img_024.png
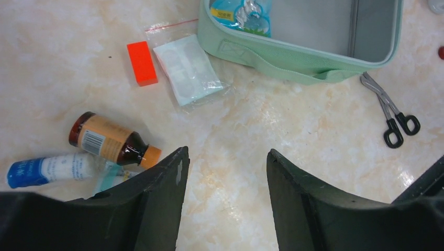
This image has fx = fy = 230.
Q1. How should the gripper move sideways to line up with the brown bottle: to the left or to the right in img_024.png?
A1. Left

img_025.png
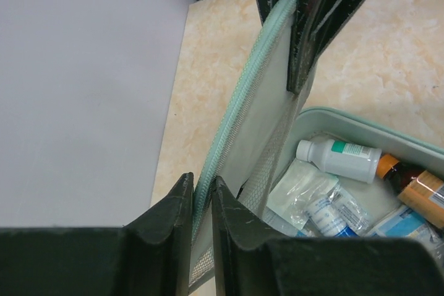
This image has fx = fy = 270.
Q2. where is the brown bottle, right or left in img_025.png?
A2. Right

